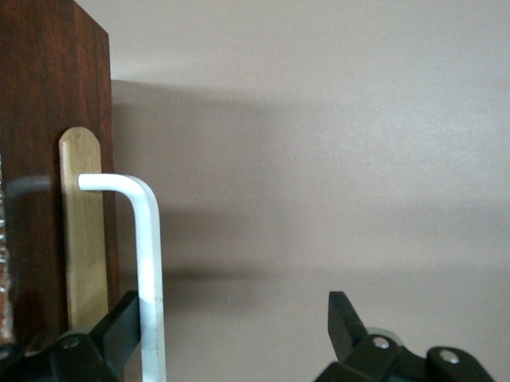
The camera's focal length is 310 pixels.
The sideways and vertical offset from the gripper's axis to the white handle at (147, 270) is 3.8 centimetres left and 3.1 centimetres up.
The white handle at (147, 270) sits 13.7 centimetres from the camera.
